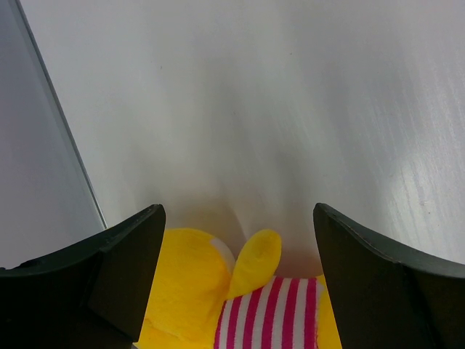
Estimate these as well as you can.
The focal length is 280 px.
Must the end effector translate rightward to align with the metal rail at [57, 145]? No
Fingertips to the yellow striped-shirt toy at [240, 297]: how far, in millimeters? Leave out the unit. 66
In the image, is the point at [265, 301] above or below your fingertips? Below
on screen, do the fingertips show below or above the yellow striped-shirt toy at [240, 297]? Above
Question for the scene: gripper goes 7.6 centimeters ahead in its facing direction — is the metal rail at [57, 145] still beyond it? Yes
